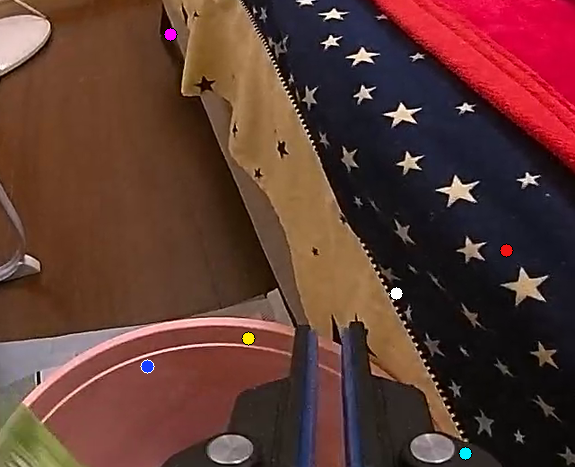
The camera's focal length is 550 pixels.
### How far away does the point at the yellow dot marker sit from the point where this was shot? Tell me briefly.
Estimated at 302 mm.

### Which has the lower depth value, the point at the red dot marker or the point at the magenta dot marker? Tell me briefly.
Going with the point at the red dot marker.

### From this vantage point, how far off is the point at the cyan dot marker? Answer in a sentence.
The point at the cyan dot marker sits about 74 mm away.

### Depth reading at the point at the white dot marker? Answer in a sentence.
It's roughly 241 mm from the lens.

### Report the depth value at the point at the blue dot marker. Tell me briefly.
Somewhere near 305 mm.

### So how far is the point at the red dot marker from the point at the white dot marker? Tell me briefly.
Estimated: 91 mm.

